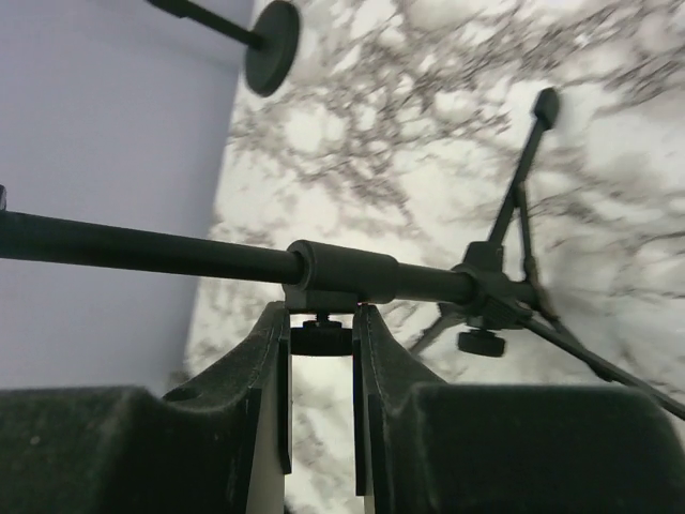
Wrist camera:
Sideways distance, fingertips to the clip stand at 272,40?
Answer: 7.4 centimetres to the left.
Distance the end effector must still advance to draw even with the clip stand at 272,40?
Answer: 41.6 centimetres.
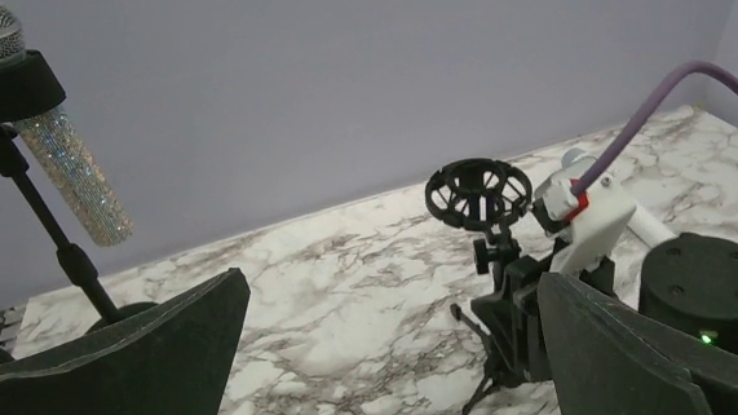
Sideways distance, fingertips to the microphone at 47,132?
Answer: 30.6 centimetres to the left.
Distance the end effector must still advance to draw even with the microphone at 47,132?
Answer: 24.9 centimetres.
